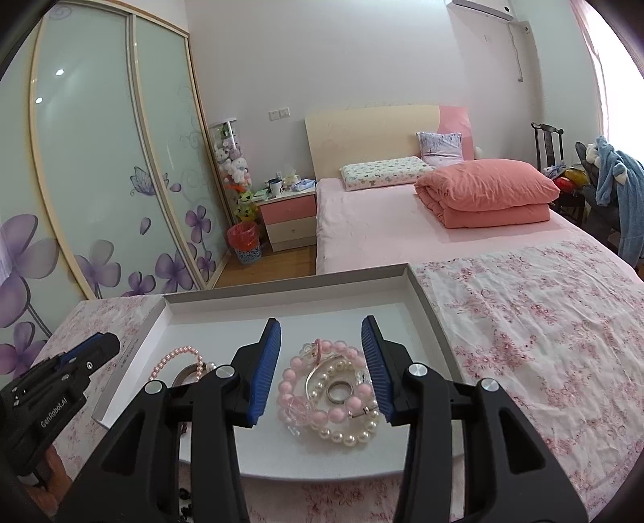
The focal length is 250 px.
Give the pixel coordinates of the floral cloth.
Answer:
(543, 342)

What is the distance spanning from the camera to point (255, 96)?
5.604 ft

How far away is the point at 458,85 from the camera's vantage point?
1.59 m

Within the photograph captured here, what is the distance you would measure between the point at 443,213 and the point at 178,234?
1.53 m

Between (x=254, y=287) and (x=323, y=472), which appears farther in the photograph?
(x=254, y=287)

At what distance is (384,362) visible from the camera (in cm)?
8.2

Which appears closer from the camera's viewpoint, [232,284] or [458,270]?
[458,270]

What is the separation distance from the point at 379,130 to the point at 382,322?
6.471 feet

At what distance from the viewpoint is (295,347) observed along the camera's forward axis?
23.0 cm

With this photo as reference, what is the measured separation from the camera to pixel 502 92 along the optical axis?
5.035 ft

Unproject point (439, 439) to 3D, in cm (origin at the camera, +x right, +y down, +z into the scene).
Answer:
(2.9, 4.4, 4.4)

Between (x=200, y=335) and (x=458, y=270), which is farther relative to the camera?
(x=458, y=270)

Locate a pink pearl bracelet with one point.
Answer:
(177, 358)

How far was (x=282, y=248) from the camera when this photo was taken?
202.4cm

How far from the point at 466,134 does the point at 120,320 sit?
2.49 metres

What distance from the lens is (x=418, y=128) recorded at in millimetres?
1766

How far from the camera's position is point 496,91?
1.55m

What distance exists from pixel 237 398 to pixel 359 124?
6.876 ft

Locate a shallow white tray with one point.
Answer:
(282, 294)

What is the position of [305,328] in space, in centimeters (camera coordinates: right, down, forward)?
(-1.7, 6.9, 25.1)

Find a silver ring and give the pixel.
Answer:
(340, 391)
